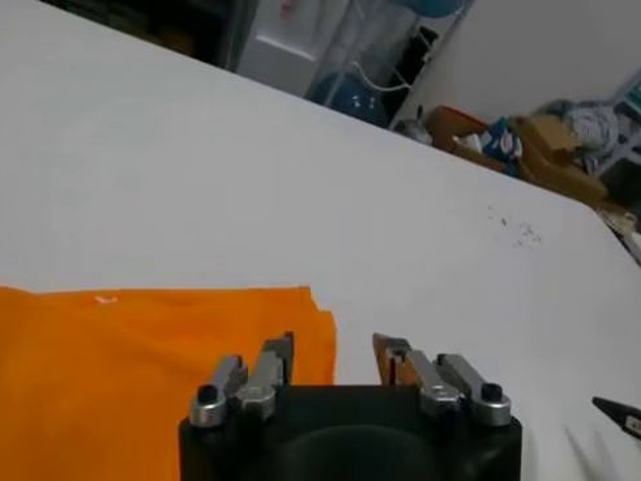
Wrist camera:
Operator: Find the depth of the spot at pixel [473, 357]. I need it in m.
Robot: 0.427 meters.
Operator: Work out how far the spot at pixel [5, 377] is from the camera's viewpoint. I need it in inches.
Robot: 9.1 inches.
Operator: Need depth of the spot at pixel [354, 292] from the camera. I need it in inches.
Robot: 16.3 inches.
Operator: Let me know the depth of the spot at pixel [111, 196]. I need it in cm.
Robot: 35.9 centimeters.
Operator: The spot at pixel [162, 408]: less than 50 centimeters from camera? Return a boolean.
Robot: True
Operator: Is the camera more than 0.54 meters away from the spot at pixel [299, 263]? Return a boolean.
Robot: False
